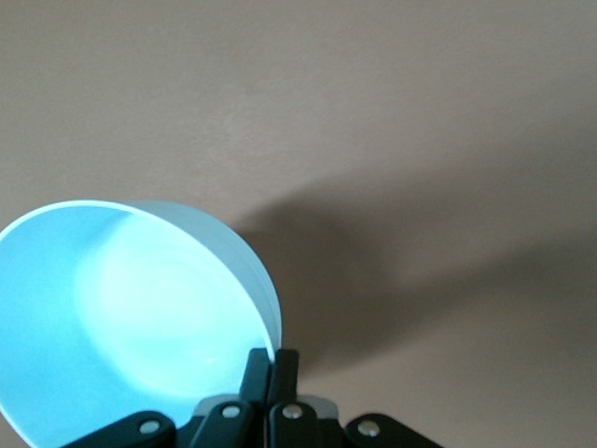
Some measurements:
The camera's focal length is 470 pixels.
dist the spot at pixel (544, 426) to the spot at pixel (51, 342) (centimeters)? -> 29.0 centimeters
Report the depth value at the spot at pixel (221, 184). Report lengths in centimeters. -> 30.6 centimeters
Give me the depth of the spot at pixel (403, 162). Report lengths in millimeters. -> 285 millimeters
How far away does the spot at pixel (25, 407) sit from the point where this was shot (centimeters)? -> 17.8 centimeters
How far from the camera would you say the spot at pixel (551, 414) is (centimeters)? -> 29.4 centimeters
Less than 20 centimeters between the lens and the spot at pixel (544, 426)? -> No
